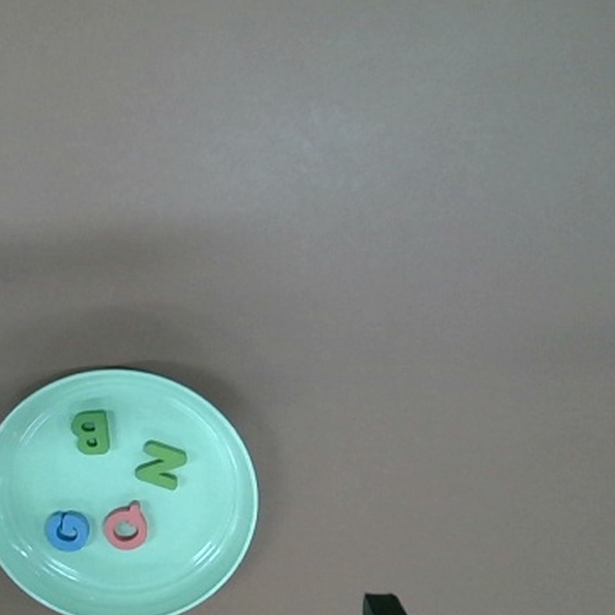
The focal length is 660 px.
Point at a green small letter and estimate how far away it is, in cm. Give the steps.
Position in the image: (92, 424)
Endpoints: (90, 411), (90, 455)
Span in the image = 455 - 411 = 44 px
Physical span: about 3.2 cm
Distance = focal length * physical span / span in the image = 660 * 3.2 / 44 = 48.0 cm
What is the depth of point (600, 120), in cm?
42.9
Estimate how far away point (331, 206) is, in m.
0.440
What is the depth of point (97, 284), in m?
0.451
